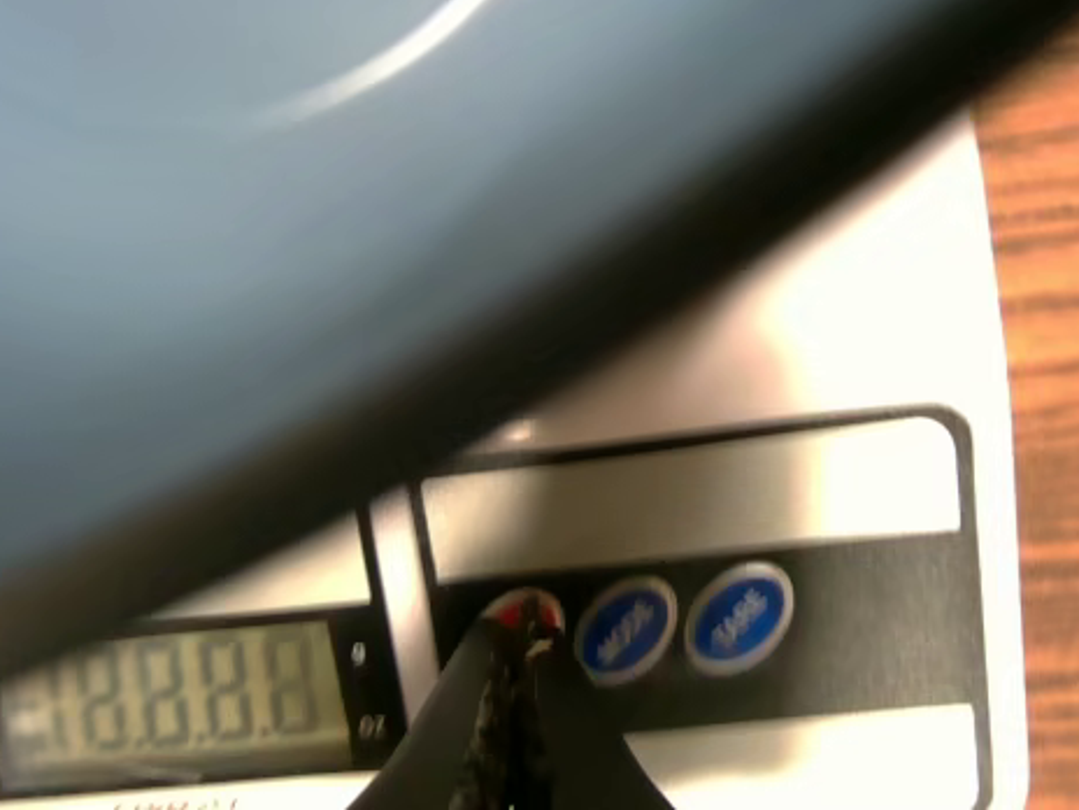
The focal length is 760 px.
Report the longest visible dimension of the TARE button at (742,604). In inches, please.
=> 0.6 in
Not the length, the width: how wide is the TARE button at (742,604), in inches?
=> 0.5 in
